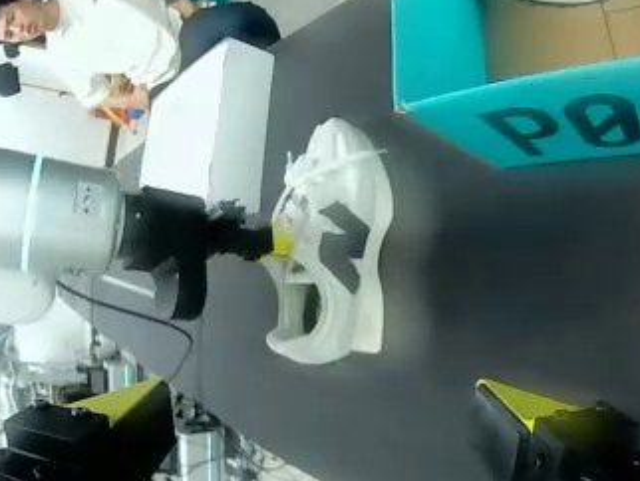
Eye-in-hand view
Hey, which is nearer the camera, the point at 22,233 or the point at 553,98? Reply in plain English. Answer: In the depth comparison of the point at 22,233 and the point at 553,98, the closer one is the point at 553,98.
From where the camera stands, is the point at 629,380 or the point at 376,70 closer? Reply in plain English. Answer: Depth-wise, of the point at 629,380 and the point at 376,70, the nearer is the point at 629,380.
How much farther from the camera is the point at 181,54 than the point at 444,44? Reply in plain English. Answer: From the viewpoint, the point at 181,54 is farther than the point at 444,44 by approximately 1.052 metres.
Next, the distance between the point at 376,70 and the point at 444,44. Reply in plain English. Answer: The real-world distance between the point at 376,70 and the point at 444,44 is approximately 0.195 metres.
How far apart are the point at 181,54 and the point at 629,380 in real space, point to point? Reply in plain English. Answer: distance from the point at 181,54 to the point at 629,380 is roughly 1.572 metres
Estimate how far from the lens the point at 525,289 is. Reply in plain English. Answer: The camera sees the point at 525,289 at a depth of 0.348 metres.
